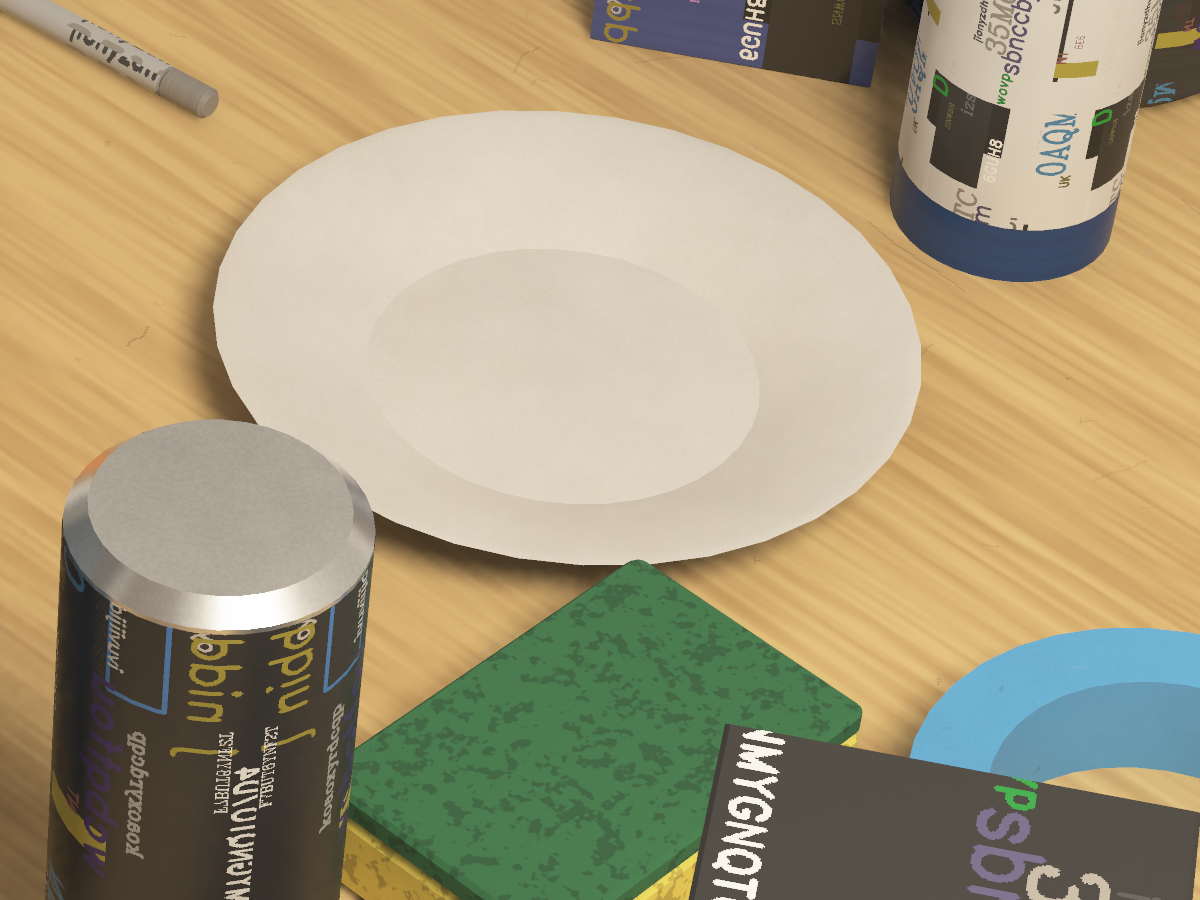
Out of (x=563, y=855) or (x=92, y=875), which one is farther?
(x=563, y=855)

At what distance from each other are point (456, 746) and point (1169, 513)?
19.3cm

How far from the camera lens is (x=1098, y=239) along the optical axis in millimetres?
1136

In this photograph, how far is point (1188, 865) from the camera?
707mm

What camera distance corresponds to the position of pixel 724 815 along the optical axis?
2.314 feet

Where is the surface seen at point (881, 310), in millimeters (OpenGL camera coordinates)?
(62, 31, -1093)

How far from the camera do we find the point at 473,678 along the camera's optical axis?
0.978m

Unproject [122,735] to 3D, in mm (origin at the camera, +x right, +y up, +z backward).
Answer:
(-81, -48, -848)

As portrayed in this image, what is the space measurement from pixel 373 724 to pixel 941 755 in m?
0.115

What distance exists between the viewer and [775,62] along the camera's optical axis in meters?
1.181

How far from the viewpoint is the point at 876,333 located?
1088 millimetres

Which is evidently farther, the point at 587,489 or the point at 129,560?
the point at 587,489

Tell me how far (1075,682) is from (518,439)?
0.141 m

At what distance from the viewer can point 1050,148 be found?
3.632 ft

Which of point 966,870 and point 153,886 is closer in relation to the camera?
point 966,870

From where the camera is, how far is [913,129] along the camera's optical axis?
112.6 cm

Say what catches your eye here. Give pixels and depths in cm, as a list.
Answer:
- sponge (576, 753): 96.5 cm

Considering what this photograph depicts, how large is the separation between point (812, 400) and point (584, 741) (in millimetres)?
137
